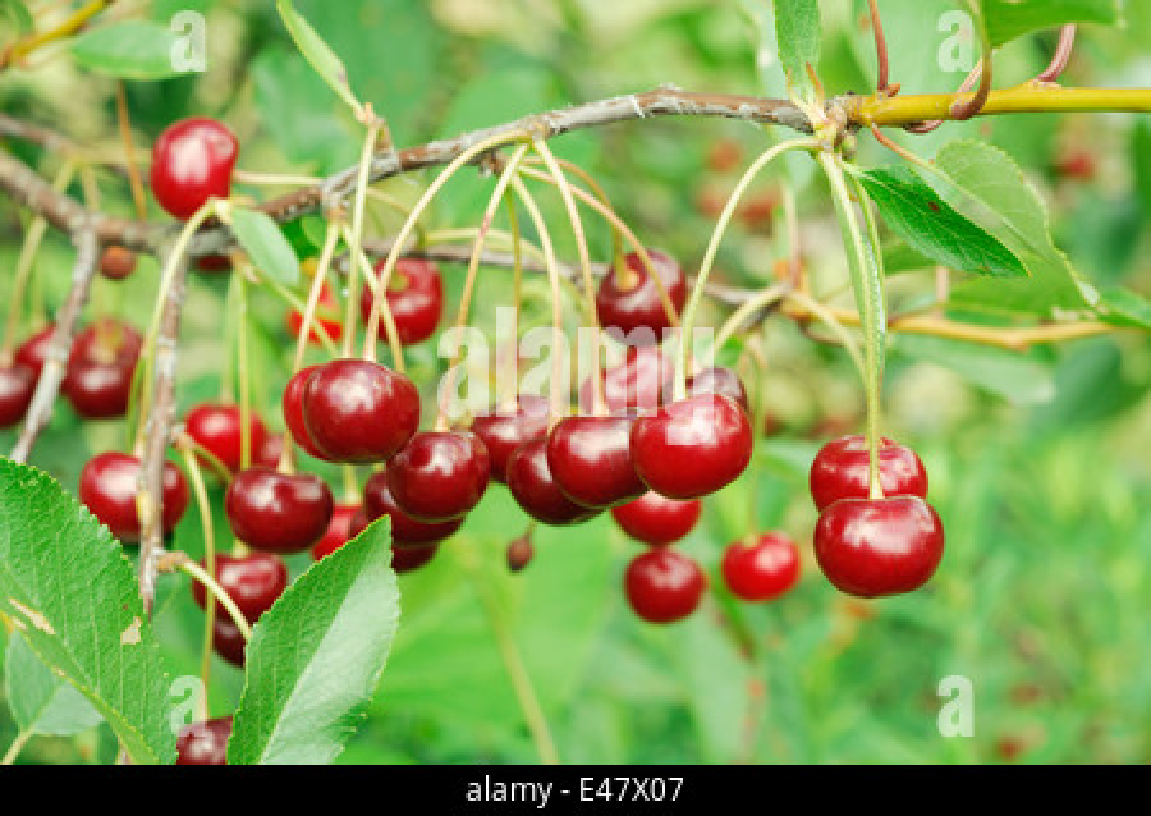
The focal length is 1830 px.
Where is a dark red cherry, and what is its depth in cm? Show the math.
Position in the image: (878, 546)
Edges: (817, 548), (942, 541)
Apparent size = sqrt((942 - 817)^2 + (548 - 541)^2) = 125 px
True size: about 1.9 cm
Depth = focal length * true size / apparent size = 1830 * 1.9 / 125 = 27.8 cm
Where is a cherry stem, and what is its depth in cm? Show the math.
Position in the image: (471, 280)
Edges: (436, 428), (517, 147)
Apparent size = sqrt((517 - 436)^2 + (428 - 147)^2) = 292 px
True size: about 4.7 cm
Depth = focal length * true size / apparent size = 1830 * 4.7 / 292 = 29.5 cm
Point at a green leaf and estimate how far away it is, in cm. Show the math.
Position in the image: (318, 656)
Edges: (262, 763), (387, 523)
Apparent size = sqrt((387 - 262)^2 + (763 - 523)^2) = 271 px
True size: about 4.0 cm
Depth = focal length * true size / apparent size = 1830 * 4.0 / 271 = 27.0 cm
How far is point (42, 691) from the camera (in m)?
0.313
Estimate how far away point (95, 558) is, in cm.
26.6
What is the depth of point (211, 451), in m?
0.380
